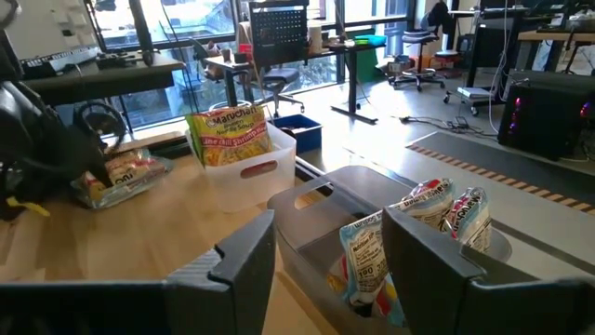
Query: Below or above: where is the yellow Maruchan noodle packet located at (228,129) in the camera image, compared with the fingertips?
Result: Above
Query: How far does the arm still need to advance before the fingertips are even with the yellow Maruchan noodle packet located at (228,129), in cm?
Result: 41.6 cm
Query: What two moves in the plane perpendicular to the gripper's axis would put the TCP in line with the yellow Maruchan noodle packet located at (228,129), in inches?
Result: Left: 5.6 in and down: 2.5 in
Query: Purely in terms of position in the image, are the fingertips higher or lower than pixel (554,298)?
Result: Higher
